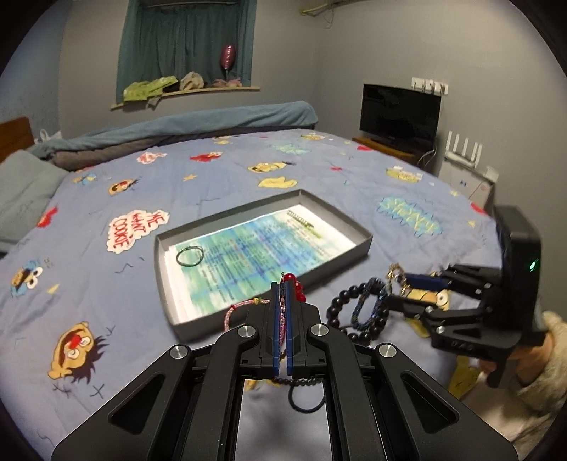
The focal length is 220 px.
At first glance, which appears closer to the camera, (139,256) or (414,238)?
(139,256)

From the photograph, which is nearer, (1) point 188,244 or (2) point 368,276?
(2) point 368,276

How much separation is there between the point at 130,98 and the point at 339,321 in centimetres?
236.1

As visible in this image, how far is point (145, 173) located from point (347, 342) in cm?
80.5

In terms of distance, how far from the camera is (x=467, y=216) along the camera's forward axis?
0.469 meters

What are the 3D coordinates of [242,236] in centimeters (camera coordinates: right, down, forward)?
(-7.0, 0.3, 36.8)

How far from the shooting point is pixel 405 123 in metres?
1.264

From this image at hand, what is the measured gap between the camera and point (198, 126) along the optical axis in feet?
3.397

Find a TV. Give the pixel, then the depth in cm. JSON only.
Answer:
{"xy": [400, 115], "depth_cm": 126.9}

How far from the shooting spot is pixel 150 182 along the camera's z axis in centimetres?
57.2

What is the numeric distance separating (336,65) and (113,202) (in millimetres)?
2431

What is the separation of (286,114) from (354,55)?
129.2 cm

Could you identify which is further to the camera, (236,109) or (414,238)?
(236,109)

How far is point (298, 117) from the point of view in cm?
123.5

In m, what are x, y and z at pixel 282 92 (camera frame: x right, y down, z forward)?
(-0.016, -1.669, 2.168)

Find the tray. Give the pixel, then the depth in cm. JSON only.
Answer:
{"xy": [367, 245], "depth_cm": 30.8}

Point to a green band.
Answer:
(190, 255)

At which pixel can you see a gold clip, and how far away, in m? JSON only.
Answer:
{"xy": [396, 272], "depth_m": 0.208}

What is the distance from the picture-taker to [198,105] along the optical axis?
1867 millimetres

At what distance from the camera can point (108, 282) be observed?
25.8 cm

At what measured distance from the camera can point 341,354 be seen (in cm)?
6.5
